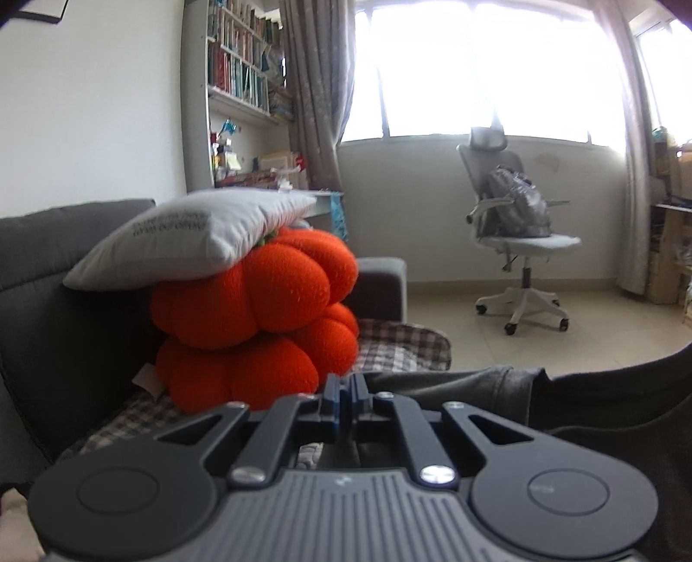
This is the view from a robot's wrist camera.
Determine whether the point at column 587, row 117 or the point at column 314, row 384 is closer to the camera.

The nearer one is the point at column 314, row 384.

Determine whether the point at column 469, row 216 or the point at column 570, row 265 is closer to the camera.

The nearer one is the point at column 469, row 216.

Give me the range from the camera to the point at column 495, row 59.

1.62 m.

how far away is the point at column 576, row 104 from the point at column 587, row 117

It comes to 0.13 m.

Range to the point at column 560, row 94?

Somewhere near 1.57 m.

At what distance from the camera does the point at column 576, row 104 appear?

It's 1.56 m away.

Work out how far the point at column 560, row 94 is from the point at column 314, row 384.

roughly 2.57 m

